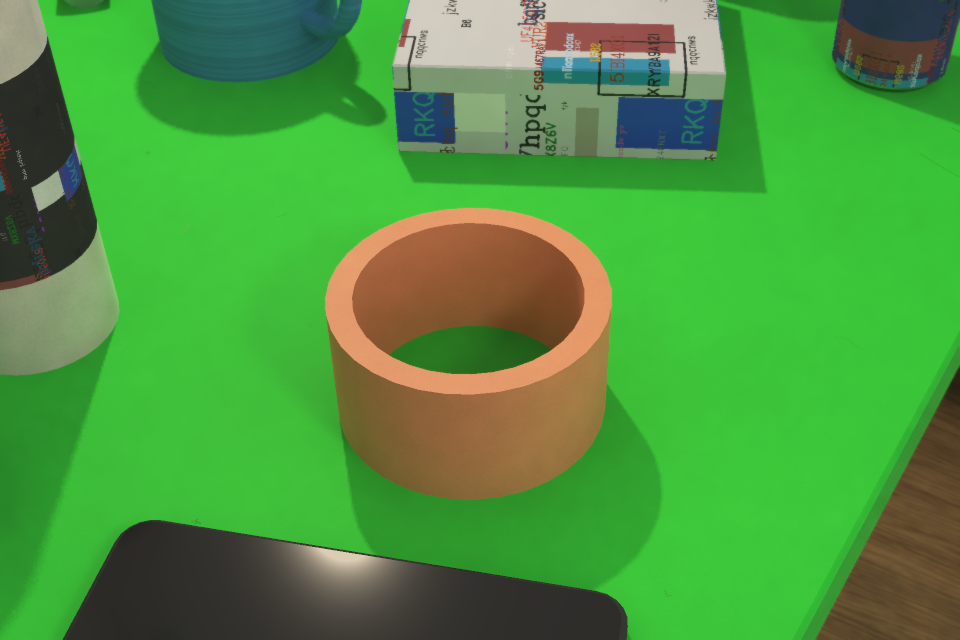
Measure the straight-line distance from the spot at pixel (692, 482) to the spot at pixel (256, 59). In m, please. approximately 0.310 meters
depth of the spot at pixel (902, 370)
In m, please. approximately 0.461 meters
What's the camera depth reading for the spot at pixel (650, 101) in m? approximately 0.543 meters
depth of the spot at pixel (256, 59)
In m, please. approximately 0.610 meters
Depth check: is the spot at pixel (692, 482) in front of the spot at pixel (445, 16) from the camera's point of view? yes
